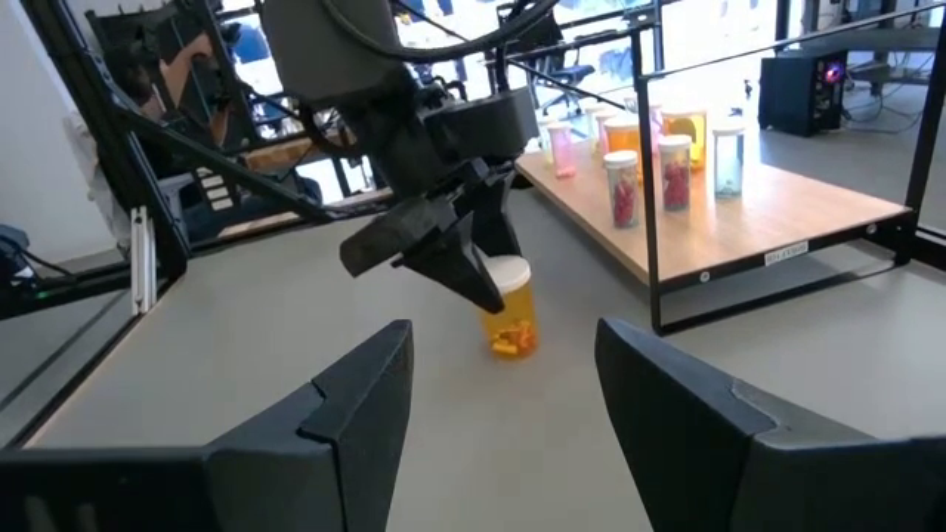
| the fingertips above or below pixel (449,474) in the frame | Above. |
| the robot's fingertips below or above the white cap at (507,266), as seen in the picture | Below. |
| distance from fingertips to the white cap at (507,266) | 239 mm. |
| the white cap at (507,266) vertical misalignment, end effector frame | Down: 67 mm. |
